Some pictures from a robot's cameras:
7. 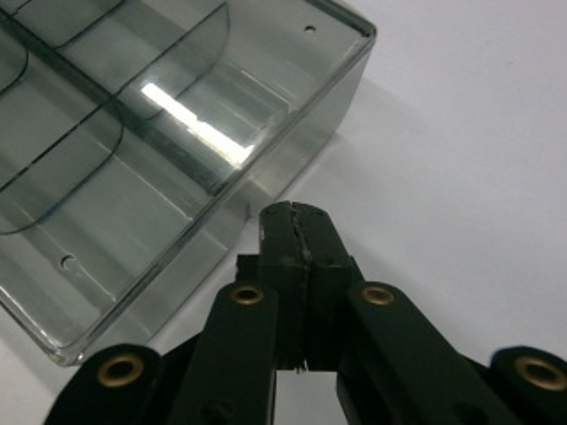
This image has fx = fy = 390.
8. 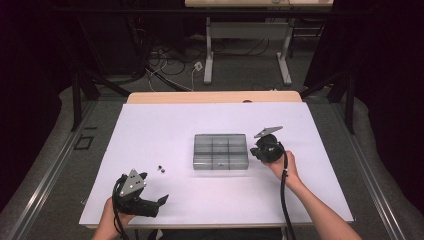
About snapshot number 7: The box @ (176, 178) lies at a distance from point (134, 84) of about five centimetres.
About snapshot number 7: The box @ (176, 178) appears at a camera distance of fifteen centimetres.
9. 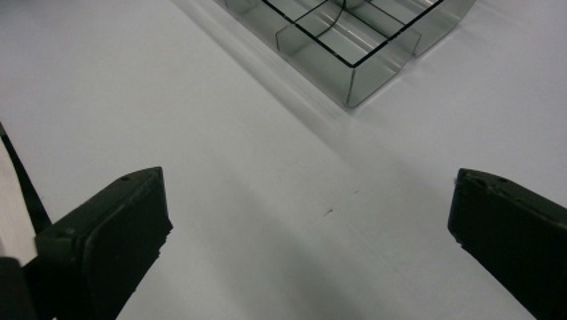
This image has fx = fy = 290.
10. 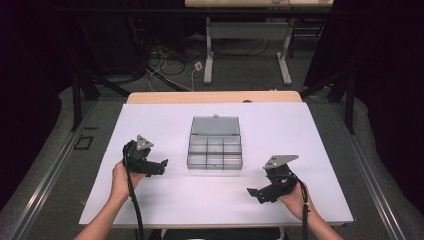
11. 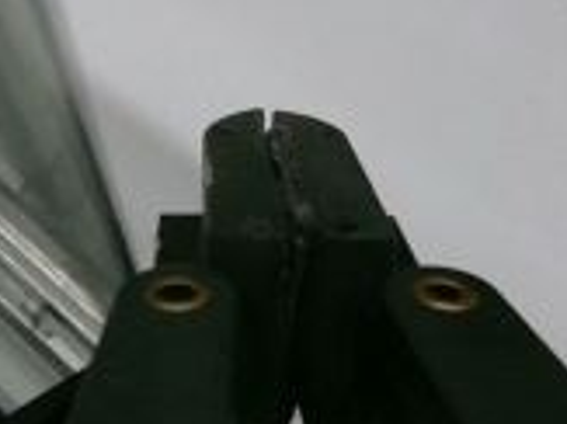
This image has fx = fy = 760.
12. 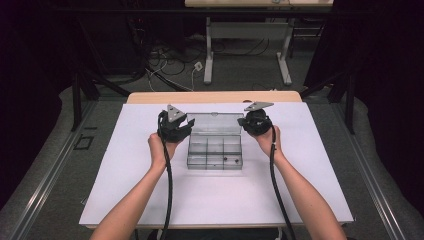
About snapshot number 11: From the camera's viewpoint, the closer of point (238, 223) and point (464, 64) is point (238, 223).
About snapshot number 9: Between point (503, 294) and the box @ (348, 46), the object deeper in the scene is the box @ (348, 46).
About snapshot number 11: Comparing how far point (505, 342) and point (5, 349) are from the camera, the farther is point (5, 349).
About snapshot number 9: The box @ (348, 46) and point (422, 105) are six centimetres apart.
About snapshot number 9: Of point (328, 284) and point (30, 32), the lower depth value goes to point (328, 284).
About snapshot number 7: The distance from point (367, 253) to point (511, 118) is nine centimetres.
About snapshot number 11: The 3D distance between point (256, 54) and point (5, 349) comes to eleven centimetres.
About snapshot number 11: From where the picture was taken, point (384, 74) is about twenty-four centimetres away.
